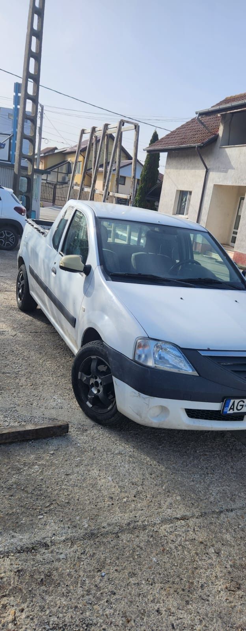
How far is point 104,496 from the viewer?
106 inches

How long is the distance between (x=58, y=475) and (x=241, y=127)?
54.3 ft

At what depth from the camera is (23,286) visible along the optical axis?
20.4 feet

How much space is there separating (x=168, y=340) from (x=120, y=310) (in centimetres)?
43

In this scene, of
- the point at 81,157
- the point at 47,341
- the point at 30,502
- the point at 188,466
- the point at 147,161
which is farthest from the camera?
the point at 81,157

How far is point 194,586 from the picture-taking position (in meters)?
2.15

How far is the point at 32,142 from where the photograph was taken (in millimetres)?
16422

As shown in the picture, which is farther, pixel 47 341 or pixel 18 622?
pixel 47 341

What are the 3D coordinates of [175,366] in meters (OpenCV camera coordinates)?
(0.34, 0.33, 2.93)

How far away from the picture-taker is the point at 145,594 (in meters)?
2.06

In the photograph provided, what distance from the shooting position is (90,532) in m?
2.40

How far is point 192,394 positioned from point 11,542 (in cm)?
134

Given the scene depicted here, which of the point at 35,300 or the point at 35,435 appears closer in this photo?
the point at 35,435

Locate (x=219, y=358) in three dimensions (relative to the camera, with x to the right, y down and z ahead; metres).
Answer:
(0.63, 0.28, 2.99)

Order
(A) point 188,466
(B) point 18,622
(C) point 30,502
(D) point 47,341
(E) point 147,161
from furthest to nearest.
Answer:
1. (E) point 147,161
2. (D) point 47,341
3. (A) point 188,466
4. (C) point 30,502
5. (B) point 18,622

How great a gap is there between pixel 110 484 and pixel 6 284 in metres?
6.00

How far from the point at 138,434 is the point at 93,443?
0.41 m

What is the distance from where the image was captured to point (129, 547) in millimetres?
2328

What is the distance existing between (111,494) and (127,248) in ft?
7.06

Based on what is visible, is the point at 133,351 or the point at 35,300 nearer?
the point at 133,351

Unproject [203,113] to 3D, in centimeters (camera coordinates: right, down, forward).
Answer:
(283, -713, 1611)

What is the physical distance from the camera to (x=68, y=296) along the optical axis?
414 cm

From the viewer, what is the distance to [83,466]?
2.95 metres
